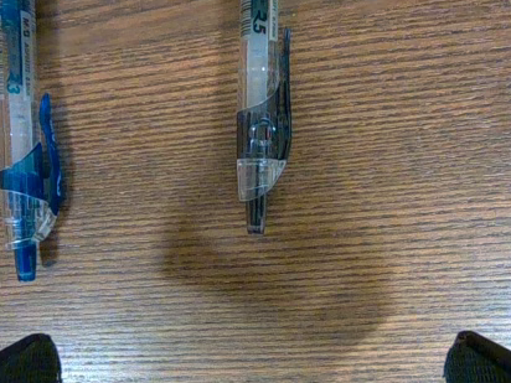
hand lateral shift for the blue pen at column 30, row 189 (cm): left 7
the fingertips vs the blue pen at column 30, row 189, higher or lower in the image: lower
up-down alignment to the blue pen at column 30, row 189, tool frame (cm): up 3
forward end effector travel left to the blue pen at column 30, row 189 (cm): 4
